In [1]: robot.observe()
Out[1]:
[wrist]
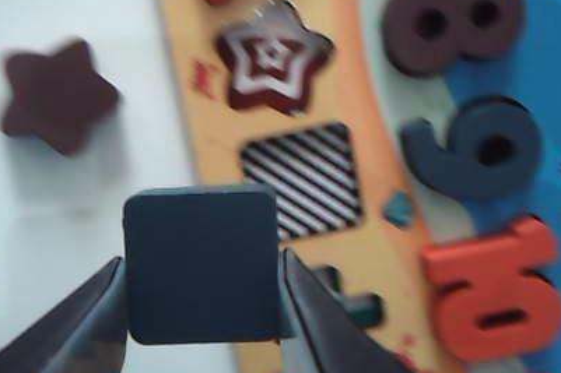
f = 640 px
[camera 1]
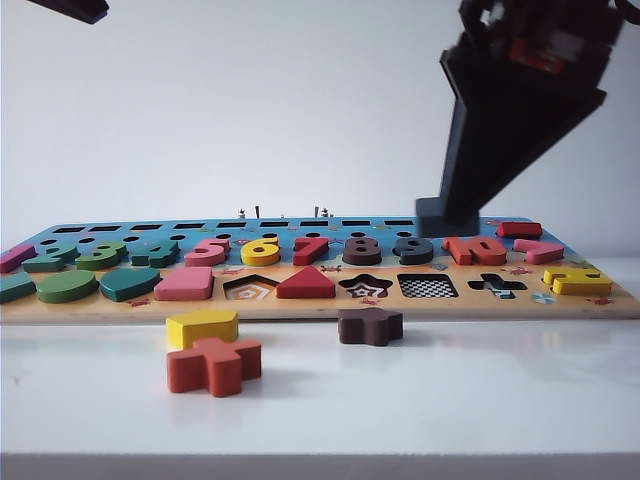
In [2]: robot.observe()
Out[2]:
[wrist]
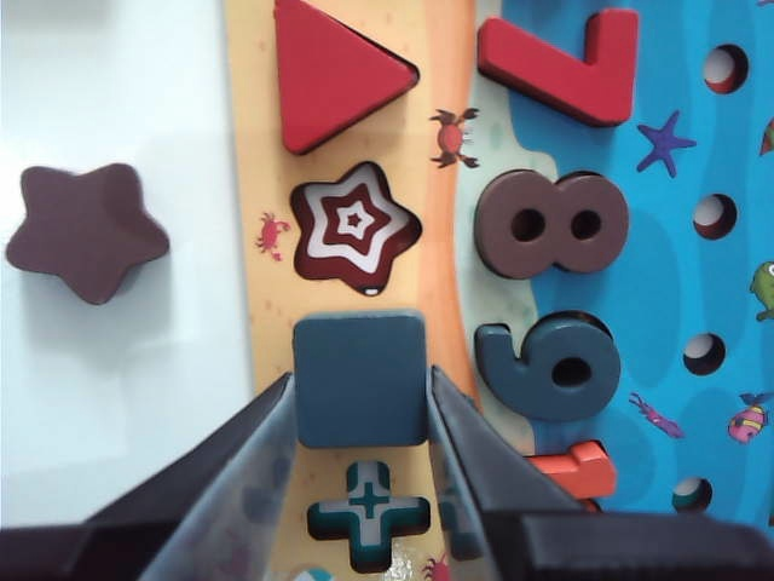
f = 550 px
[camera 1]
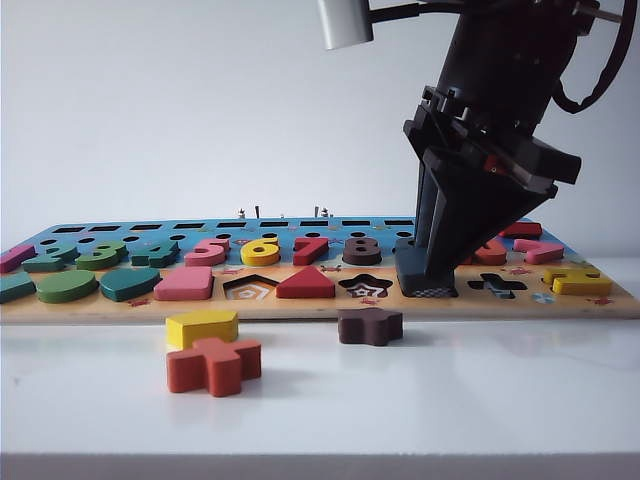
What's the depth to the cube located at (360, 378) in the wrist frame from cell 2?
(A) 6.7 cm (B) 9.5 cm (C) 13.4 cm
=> C
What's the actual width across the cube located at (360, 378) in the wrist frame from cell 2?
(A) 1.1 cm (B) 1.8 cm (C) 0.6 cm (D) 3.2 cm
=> D
